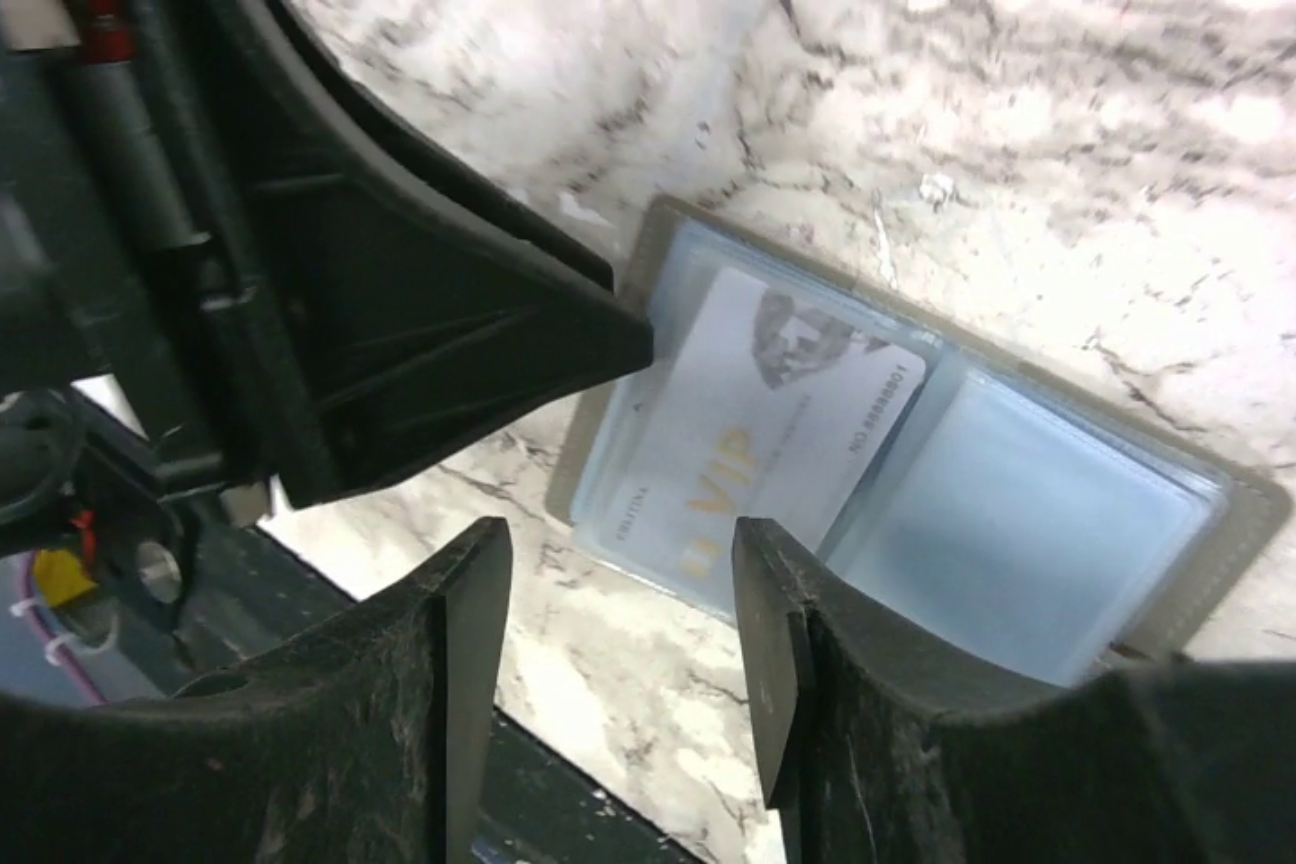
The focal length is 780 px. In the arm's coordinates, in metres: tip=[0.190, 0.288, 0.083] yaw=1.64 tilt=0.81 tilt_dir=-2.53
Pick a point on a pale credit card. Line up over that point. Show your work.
Pale credit card: at (778, 405)
Spot straight below the gripper: (736, 468)
Offset right in the image ≈ 0.010 m
Offset up in the image ≈ 0.017 m
Image right, in the arm's axes = (cos(yaw), sin(yaw)) = (cos(1.64), sin(1.64)) = (-0.069, 0.998)
Image up, in the arm's axes = (-sin(yaw), cos(yaw)) = (-0.998, -0.069)
Move = offset right × image right + offset up × image up = 0.010 × (-0.069, 0.998) + 0.017 × (-0.998, -0.069) = (-0.018, 0.009) m
Target = tip + move = (0.190, 0.288) + (-0.018, 0.009) = (0.172, 0.297) m
Length of the move = √((-0.018)² + 0.009²) = 0.02012 m
Lined up to begin with (within 0.02 m)? 0.02012 ≥ 0.02, so no
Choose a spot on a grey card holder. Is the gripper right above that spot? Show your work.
Grey card holder: at (1021, 513)
Spot straight below the gripper: (736, 468)
Offset right in the image ≈ 0.066 m
Offset up in the image ≈ -0.003 m
Image right, in the arm's axes = (cos(yaw), sin(yaw)) = (cos(1.64), sin(1.64)) = (-0.069, 0.998)
Image up, in the arm's axes = (-sin(yaw), cos(yaw)) = (-0.998, -0.069)
Move = offset right × image right + offset up × image up = 0.066 × (-0.069, 0.998) + (-0.003) × (-0.998, -0.069) = (-0.002, 0.066) m
Target = tip + move = (0.190, 0.288) + (-0.002, 0.066) = (0.188, 0.354) m
Length of the move = √((-0.002)² + 0.066²) = 0.066 m
Lined up (within 0.02 m)? 0.066 ≥ 0.02, so no
